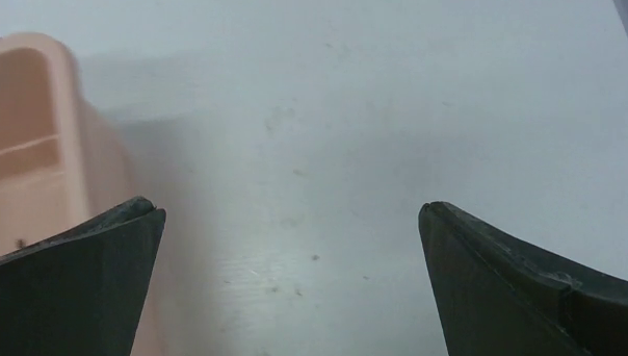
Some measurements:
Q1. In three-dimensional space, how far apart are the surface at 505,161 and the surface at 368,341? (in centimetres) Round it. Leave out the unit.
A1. 19

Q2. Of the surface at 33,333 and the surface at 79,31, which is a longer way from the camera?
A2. surface at 79,31

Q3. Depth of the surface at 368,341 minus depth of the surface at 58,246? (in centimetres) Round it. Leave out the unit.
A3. 25

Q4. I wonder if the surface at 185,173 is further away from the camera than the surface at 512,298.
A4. Yes

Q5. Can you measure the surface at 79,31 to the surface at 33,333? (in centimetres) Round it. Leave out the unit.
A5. 44

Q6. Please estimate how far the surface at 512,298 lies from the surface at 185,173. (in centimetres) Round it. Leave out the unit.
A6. 33

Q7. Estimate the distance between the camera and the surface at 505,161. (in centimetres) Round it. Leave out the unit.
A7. 38

